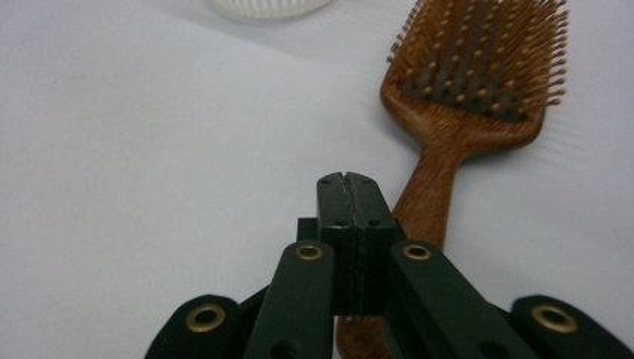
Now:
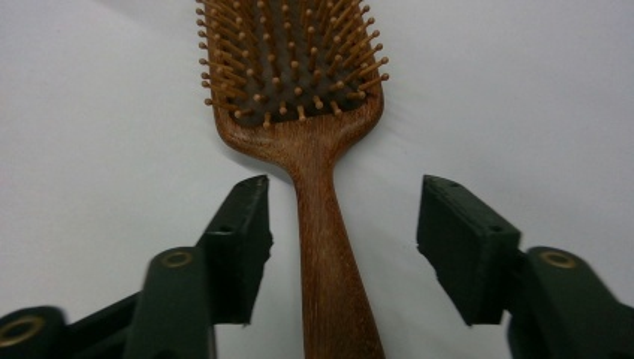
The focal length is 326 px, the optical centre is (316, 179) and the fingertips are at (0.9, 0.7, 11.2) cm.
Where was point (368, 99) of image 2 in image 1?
[526, 120]
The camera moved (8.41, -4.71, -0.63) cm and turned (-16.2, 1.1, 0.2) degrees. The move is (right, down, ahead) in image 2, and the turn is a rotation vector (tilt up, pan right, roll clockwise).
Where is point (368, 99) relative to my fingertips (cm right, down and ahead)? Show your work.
Match in image 1: (526, 120)
Lens distortion: small
Without the rotation = (526, 120) rotated by (16.2, -1.1, -0.2) degrees = (537, 17)
Disparity in x = 537 - 368 = 169 px
Pixels from centre = 537 - 316 = 221 px
Depth = (focal length * move right - pixels from centre * move ahead) / disparity = (326 * 8.41 - 221 * (-0.63)) / 169 = (2741.66 - (-139.23)) / 169 = 2880.89 / 169 = 17.0 cm
Right of the camera = (x - centre x) * depth / focal length = (368 - 316) * 17.0 / 326 = 2.7 cm
Down from the camera = (y - centre y) * depth / focal length = (99 - 179) * 17.0 / 326 = -4.2 cm
From the fingertips = (right, down, depth) - fingertips = (2.7, -4.2, 17.0) - (0.9, 0.7, 11.2) = (1.8, -4.9, 5.8) cm
Between the fingers? no
